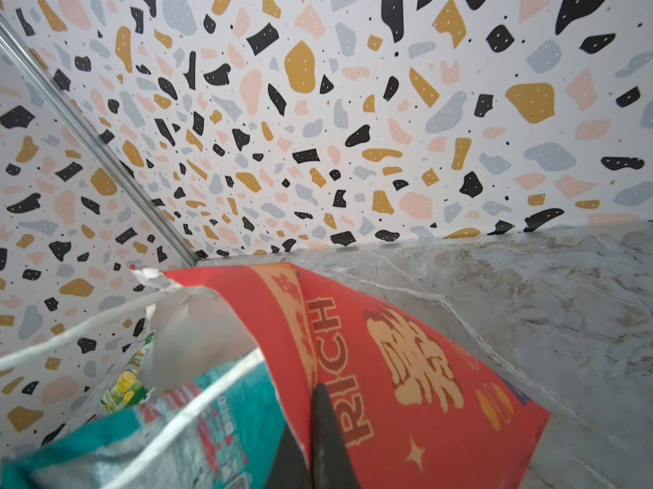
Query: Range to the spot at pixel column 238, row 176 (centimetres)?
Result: Approx. 60.4 centimetres
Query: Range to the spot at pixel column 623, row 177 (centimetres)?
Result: Approx. 39.1 centimetres
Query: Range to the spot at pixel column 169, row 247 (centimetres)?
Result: Approx. 81.5 centimetres
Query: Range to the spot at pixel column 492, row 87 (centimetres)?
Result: Approx. 37.3 centimetres
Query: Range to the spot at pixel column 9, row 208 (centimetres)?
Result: Approx. 53.1 centimetres
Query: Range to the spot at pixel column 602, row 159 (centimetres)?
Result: Approx. 38.6 centimetres
